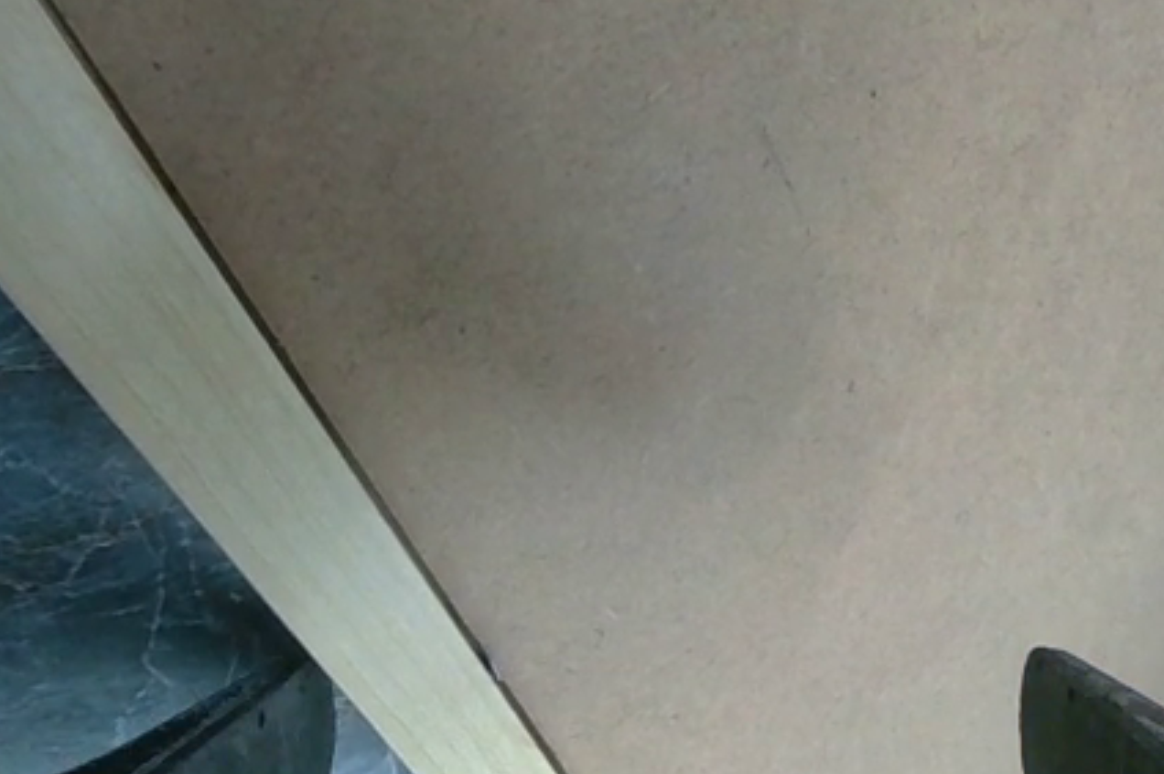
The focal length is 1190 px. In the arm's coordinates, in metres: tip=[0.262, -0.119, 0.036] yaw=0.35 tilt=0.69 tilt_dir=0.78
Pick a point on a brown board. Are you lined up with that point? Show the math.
Brown board: at (896, 251)
Spot straight below the gripper: (572, 587)
Gap right in the picture ≈ 0.057 m
Gap up in the picture ≈ 0.034 m
Picture right, in the arm's axes = (cos(yaw), sin(yaw)) = (cos(0.35), sin(0.35)) = (0.939, 0.343)
Picture up, in the arm's axes = (-sin(yaw), cos(yaw)) = (-0.343, 0.939)
Move = gap right × picture right + gap up × picture up = 0.057 × (0.939, 0.343) + 0.034 × (-0.343, 0.939) = (0.042, 0.051) m
Target = tip + move = (0.262, -0.119) + (0.042, 0.051) = (0.304, -0.068) m
Distance to move = √(0.042² + 0.051²) = 0.066 m
Lined up (within 0.02 m)? 0.066 ≥ 0.02, so no
